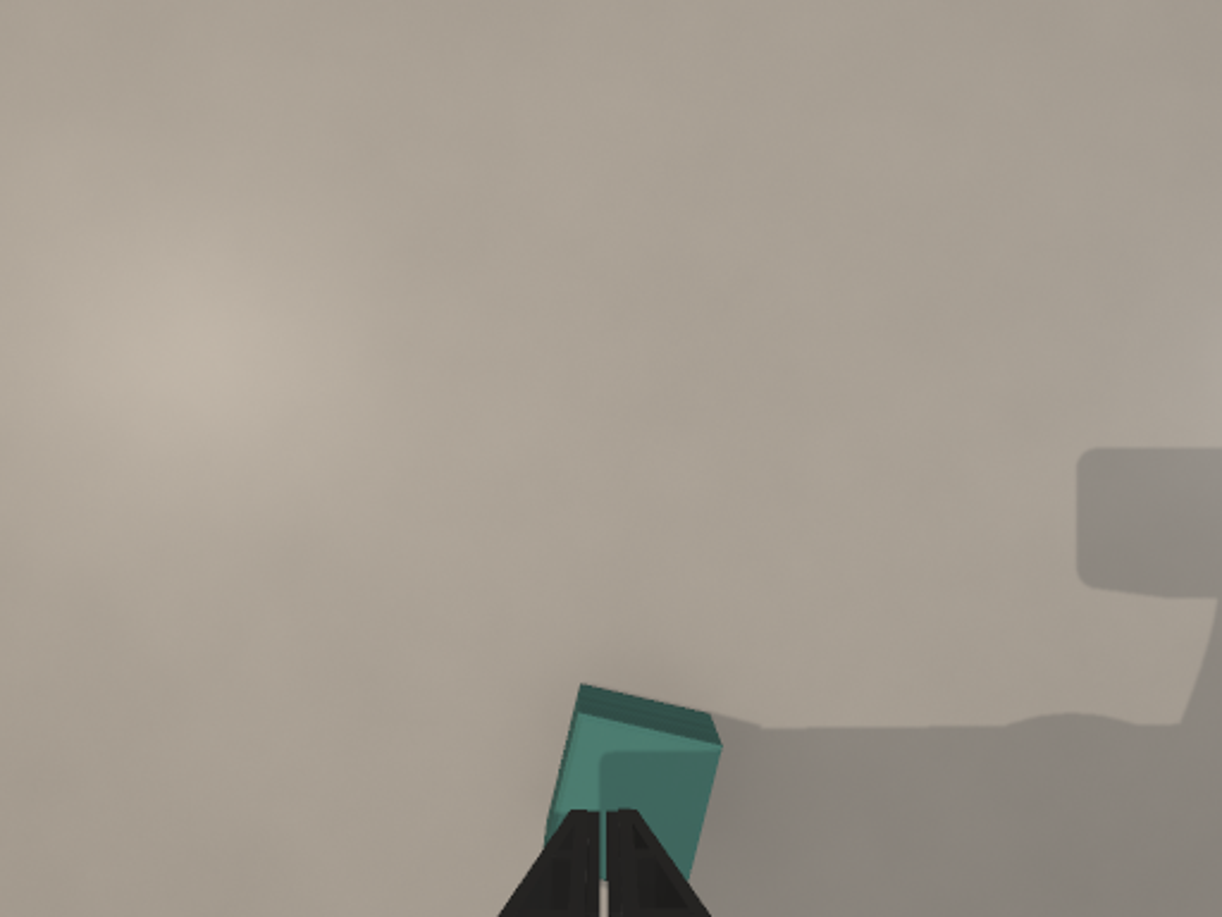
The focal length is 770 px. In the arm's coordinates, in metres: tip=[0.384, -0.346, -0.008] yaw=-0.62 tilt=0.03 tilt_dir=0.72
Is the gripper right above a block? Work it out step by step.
Block: pixel (638, 767)
Spot straight below the gripper: (602, 773)
Error right in the image ≈ 0.008 m
Error up in the image ≈ 0.001 m
Image right, in the arm's axes = (cos(yaw), sin(yaw)) = (cos(-0.62), sin(-0.62)) = (0.814, -0.581)
Image up, in the arm's axes = (-sin(yaw), cos(yaw)) = (0.581, 0.814)
Move = error right × image right + error up × image up = 0.008 × (0.814, -0.581) + 0.001 × (0.581, 0.814) = (0.007, -0.004) m
Target = tip + move = (0.384, -0.346) + (0.007, -0.004) = (0.391, -0.350) m
Length of the move = √(0.007² + (-0.004)²) = 0.008 m
Lined up (within 0.02 m)? 0.008 < 0.02, so yes
